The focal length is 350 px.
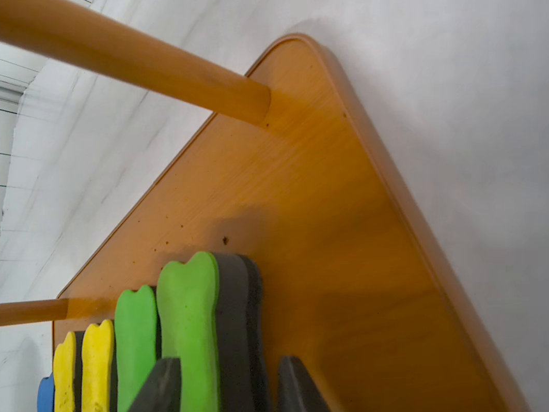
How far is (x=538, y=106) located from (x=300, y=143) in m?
0.06

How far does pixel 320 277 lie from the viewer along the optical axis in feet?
0.37

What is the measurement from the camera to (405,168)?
0.344ft

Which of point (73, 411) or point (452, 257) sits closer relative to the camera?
point (452, 257)

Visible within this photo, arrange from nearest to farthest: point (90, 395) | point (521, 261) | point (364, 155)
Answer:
point (521, 261)
point (364, 155)
point (90, 395)

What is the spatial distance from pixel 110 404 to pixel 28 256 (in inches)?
13.81

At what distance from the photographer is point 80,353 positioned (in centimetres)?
19.4

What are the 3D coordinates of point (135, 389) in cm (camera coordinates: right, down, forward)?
(-5.8, 6.9, 14.0)

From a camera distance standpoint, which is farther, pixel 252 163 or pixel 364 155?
pixel 252 163

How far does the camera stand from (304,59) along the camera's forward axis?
124mm

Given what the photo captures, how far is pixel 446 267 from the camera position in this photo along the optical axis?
95mm

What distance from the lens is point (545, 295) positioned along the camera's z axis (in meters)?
0.08

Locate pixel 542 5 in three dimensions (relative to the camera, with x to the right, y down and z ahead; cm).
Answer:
(6.2, -4.4, 8.7)

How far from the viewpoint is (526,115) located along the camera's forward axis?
0.09 metres

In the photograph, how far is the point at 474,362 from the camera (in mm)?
86

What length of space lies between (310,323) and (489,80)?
7.8 centimetres

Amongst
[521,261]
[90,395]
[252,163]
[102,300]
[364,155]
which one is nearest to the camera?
[521,261]

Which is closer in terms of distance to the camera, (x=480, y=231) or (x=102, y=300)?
(x=480, y=231)

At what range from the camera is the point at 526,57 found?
8.8 centimetres

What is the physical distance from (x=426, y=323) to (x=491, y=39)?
0.224ft

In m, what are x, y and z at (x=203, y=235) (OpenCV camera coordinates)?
(-0.033, 0.012, 0.155)

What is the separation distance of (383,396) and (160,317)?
8.3cm

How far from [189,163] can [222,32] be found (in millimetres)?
67
